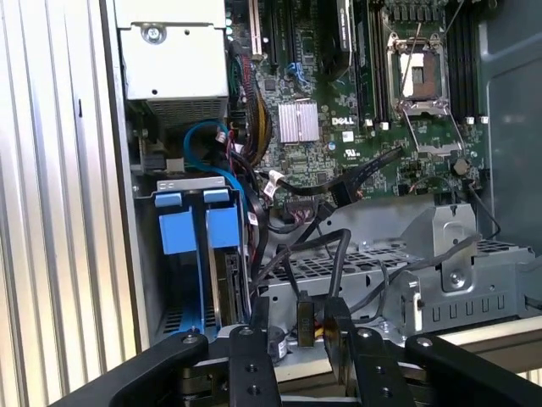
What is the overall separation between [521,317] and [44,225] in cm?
49.9

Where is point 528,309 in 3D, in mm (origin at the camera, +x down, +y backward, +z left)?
(103, -332, -258)

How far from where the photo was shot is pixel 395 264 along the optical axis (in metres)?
0.325

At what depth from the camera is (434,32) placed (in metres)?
0.396

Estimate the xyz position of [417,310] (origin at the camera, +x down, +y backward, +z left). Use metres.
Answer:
(0.079, -0.253, -0.111)

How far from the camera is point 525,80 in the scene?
36.2 centimetres

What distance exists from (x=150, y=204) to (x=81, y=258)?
7.19 inches

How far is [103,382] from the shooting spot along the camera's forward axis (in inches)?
3.38

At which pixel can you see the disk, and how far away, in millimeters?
[226,287], 232 millimeters

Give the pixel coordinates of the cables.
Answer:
(339, 253)

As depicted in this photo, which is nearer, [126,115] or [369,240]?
[126,115]

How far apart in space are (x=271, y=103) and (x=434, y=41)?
21.4 centimetres

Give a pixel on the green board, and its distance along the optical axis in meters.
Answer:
(339, 162), 0.382 meters

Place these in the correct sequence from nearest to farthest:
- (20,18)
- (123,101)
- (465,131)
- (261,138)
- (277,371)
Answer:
(123,101) < (277,371) < (261,138) < (20,18) < (465,131)

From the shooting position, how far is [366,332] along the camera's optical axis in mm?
115

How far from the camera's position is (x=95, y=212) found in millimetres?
352

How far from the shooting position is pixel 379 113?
0.381 meters

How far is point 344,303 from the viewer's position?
0.145 meters

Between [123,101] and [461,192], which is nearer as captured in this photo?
[123,101]

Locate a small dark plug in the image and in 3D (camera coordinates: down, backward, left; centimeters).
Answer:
(305, 319), at (5.3, -15.8, -1.6)

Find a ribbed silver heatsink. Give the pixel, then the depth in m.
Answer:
[299, 121], 0.363 m

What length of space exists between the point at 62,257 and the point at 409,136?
1.344 feet

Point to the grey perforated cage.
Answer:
[457, 253]
